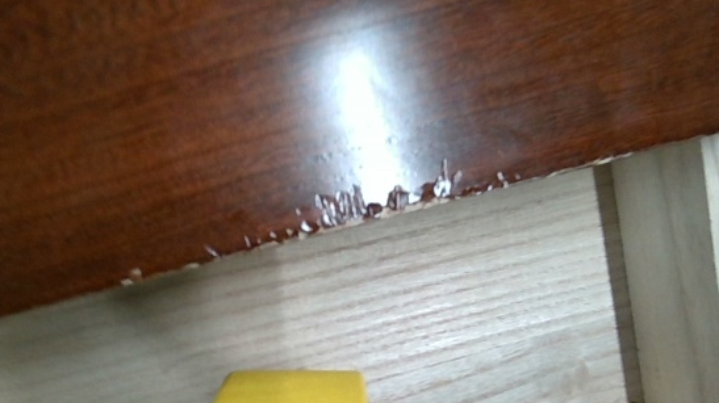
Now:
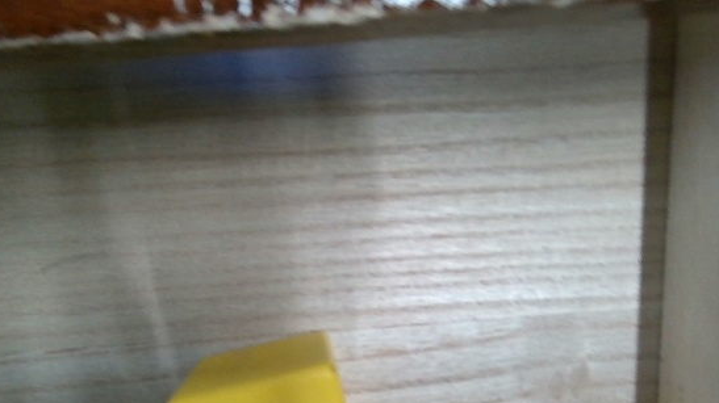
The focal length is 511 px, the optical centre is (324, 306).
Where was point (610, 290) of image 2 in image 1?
[592, 306]
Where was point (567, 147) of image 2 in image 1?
[542, 208]
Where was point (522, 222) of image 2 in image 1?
[520, 268]
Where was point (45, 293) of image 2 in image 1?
[169, 389]
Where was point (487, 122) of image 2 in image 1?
[482, 200]
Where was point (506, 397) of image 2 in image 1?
[531, 400]
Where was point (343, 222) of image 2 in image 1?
[390, 292]
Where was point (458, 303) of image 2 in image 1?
[484, 337]
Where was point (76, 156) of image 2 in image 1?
[180, 279]
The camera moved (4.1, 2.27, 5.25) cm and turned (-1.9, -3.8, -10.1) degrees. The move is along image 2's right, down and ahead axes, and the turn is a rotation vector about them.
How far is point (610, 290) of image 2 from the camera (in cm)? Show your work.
In image 1: (592, 306)
Lens distortion: small
Without the rotation = (592, 306) rotated by (1.9, 3.8, 10.1) degrees = (634, 341)
Parallax in y = 341 - 290 = 51 px
Pixels from centre = 341 - 306 = 35 px
Depth = (focal length * move down - pixels from centre * move ahead) / parallax = (511 * 2.27 - 35 * 5.25) / 51 = (1159.97 - 183.75) / 51 = 976.22 / 51 = 19.1 cm
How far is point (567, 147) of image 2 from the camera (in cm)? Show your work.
In image 1: (542, 208)
Lens distortion: small
Without the rotation = (542, 208) rotated by (1.9, 3.8, 10.1) degrees = (601, 231)
Parallax in y = 231 - 147 = 84 px
Pixels from centre = 231 - 306 = -75 px
Depth = (focal length * move down - pixels from centre * move ahead) / parallax = (511 * 2.27 - (-75) * 5.25) / 84 = (1159.97 - (-393.75)) / 84 = 1553.72 / 84 = 18.5 cm
